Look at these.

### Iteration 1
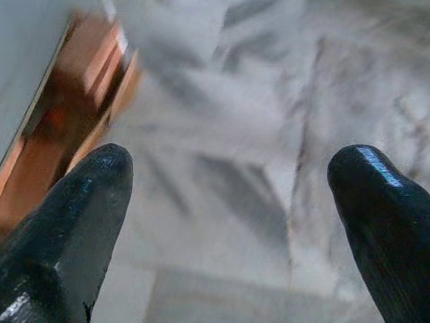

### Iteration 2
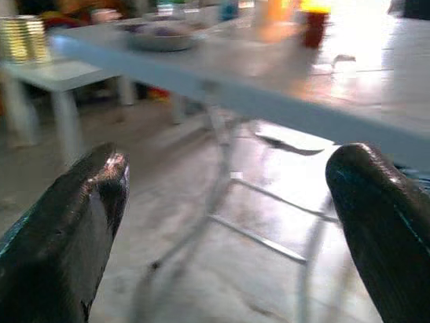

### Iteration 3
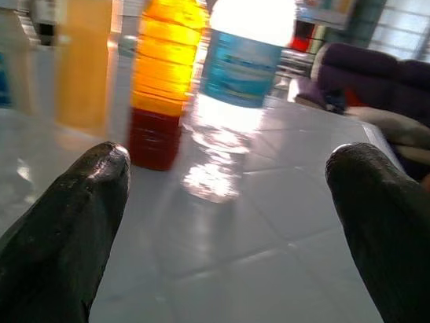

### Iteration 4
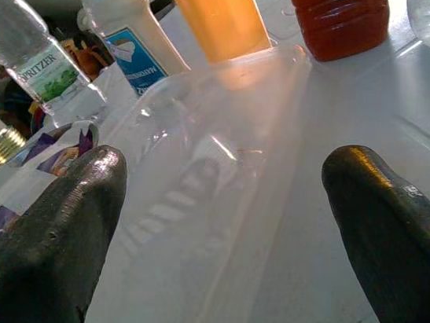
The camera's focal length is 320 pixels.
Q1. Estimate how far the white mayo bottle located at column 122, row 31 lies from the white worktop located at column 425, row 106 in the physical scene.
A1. 0.220 m.

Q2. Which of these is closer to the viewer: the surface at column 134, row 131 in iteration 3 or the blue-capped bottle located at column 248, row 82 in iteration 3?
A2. The blue-capped bottle located at column 248, row 82 in iteration 3.

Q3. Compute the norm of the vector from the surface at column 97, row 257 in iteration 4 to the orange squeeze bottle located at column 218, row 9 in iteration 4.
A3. 0.199 m.

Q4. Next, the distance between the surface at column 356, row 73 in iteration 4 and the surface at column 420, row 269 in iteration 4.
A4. 0.156 m.

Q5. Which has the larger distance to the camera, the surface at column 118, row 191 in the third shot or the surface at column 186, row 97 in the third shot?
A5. The surface at column 186, row 97 in the third shot.

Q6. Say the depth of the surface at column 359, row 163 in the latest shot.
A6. 0.082 m.

